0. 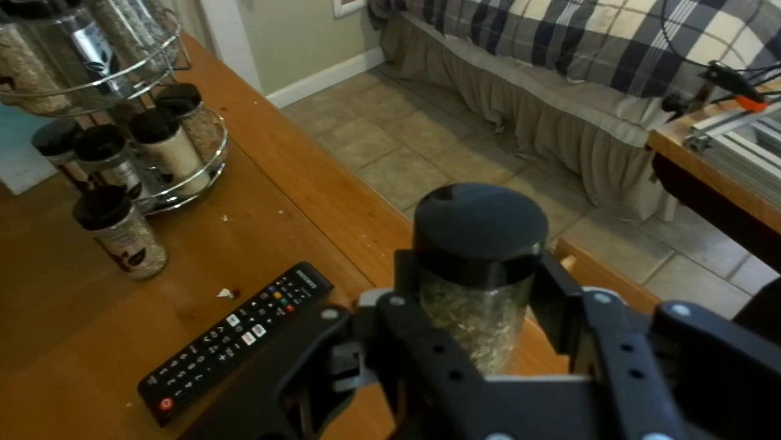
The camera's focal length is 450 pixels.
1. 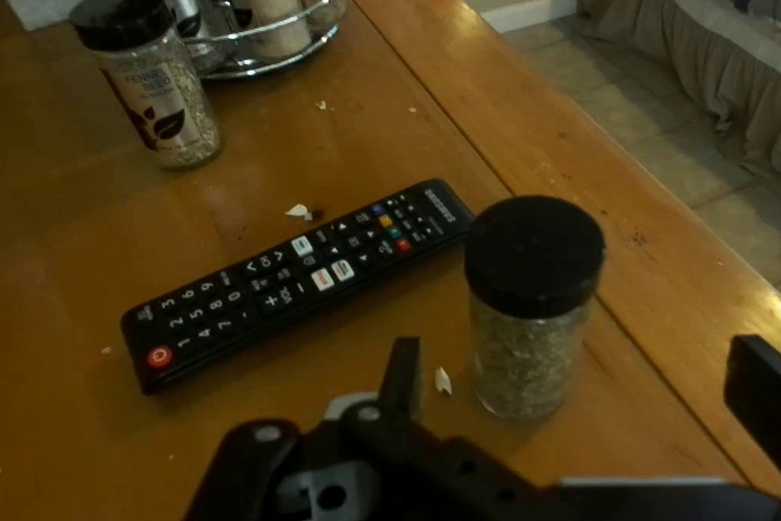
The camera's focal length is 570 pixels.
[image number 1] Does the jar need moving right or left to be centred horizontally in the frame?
left

